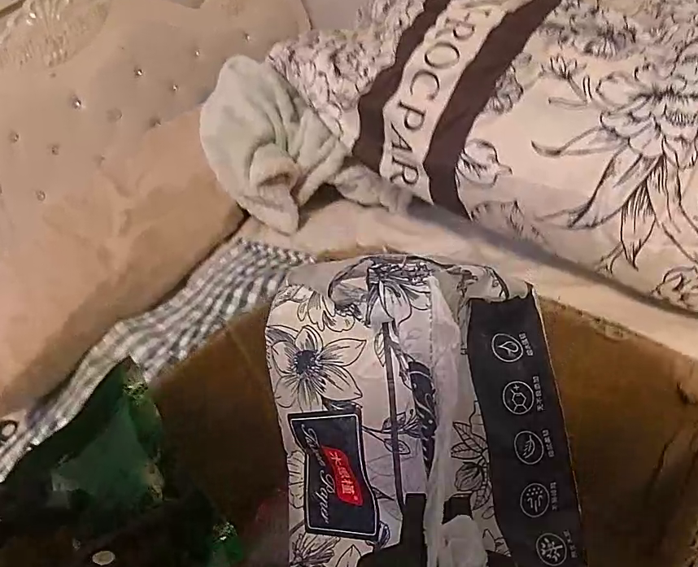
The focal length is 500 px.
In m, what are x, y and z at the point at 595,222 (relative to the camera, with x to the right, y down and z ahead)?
(0.197, -0.056, 0.374)

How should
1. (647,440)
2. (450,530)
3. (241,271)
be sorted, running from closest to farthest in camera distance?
(450,530), (647,440), (241,271)

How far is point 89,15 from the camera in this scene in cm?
108.3

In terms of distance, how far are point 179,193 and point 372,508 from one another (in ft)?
1.959

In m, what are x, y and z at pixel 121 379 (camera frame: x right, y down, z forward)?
(-0.085, 0.031, 0.170)

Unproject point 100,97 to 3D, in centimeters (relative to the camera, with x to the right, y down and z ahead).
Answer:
(-65.4, -50.6, 113.5)

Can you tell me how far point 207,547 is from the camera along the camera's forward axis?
0.504 ft

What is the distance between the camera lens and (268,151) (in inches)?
25.46

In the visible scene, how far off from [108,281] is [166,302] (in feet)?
0.268

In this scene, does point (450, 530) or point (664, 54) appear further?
point (664, 54)

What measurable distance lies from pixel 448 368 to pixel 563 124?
336 mm

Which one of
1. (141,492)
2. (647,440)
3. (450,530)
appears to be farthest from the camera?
(647,440)

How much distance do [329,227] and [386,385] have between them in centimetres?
53.6

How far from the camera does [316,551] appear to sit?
131mm

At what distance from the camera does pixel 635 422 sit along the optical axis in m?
0.181

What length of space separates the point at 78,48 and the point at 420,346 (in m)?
1.372

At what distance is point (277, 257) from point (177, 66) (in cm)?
97.7

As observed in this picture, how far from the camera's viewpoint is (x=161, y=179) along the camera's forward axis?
0.654 m

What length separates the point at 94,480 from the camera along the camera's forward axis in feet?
0.478

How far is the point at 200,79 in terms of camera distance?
4.324ft

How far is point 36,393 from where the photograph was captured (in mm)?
451

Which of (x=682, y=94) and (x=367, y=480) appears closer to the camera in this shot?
(x=367, y=480)
